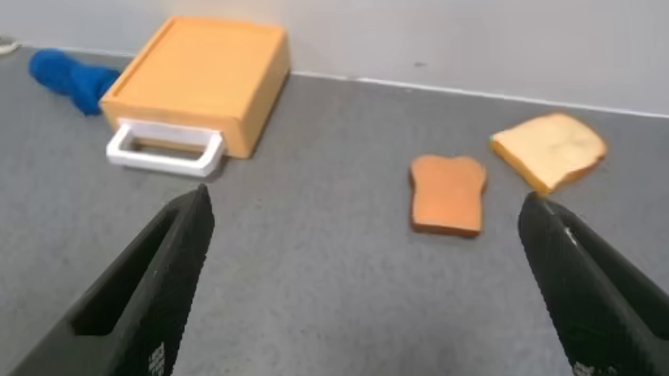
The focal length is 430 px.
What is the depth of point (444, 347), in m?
0.43
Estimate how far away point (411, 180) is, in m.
0.54
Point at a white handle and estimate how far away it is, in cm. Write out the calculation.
Position in the image: (200, 136)
Edges: (111, 140), (221, 155)
Size in the image = √((221 − 111)² + (155 − 140)²) = 111 px
Physical size ≈ 15.1 cm
Distance = focal length × physical size ÷ size in the image = 430 × 15.1 ÷ 111 = 58.5 cm
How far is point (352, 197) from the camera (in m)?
0.55
